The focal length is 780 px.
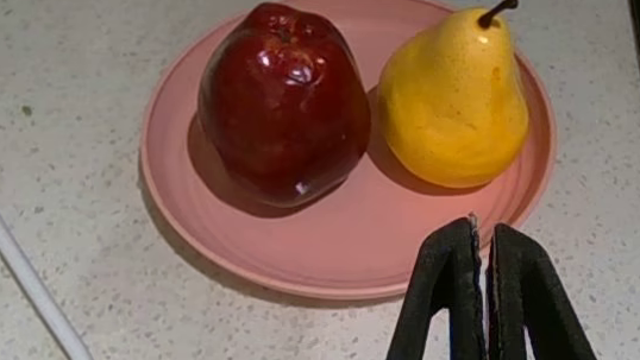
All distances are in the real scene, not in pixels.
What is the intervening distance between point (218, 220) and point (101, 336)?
0.228ft

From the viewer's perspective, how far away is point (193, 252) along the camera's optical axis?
1.122ft

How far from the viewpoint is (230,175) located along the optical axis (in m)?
0.326

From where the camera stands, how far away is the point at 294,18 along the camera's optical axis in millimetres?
307

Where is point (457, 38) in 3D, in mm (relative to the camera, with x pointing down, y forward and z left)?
(-55, 310, -55)

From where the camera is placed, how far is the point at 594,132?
0.375 metres

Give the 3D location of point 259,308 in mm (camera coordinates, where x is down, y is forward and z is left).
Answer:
(54, 321, 25)

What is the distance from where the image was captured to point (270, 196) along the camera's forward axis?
0.323m

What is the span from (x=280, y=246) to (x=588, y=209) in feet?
0.462

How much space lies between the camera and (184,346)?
0.313m

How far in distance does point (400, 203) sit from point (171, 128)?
0.109 metres

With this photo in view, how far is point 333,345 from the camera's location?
30.8cm

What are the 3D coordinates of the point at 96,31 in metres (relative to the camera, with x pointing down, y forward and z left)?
(-0.076, 0.435, 0.117)

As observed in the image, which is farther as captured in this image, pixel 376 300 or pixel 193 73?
pixel 193 73

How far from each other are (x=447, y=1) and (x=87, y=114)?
20.2 cm

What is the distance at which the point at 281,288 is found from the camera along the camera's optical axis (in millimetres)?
310

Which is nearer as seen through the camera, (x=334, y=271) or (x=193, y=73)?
(x=334, y=271)

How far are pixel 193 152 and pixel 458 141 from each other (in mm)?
121

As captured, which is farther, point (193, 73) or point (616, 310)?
point (193, 73)

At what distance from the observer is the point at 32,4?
451 millimetres

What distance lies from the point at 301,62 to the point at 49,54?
184 mm
